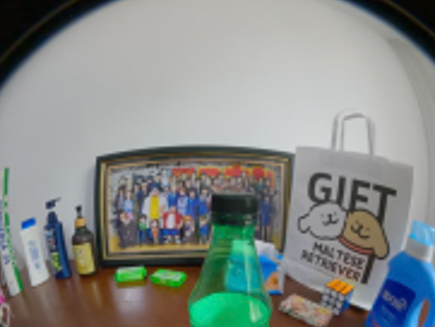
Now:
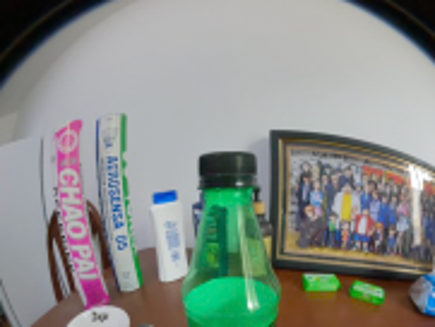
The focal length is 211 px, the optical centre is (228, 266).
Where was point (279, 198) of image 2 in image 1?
[101, 210]
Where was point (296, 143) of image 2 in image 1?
[116, 162]
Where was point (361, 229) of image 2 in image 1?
[170, 224]
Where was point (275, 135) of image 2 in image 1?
[99, 160]
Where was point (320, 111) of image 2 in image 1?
[144, 128]
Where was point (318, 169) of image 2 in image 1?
[132, 181]
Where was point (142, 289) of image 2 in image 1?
[23, 293]
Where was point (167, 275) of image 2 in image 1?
[32, 280]
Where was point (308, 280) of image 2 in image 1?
[118, 273]
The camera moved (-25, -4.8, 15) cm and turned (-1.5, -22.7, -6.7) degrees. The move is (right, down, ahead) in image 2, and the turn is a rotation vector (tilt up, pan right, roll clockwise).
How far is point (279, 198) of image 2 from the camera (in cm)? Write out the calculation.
Match in image 1: (101, 210)
Lens distortion: too large to triangulate
Depth ≈ 47.8 cm
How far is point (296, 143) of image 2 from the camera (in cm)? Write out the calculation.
Match in image 1: (116, 162)
Lens distortion: too large to triangulate
Depth ≈ 43.2 cm
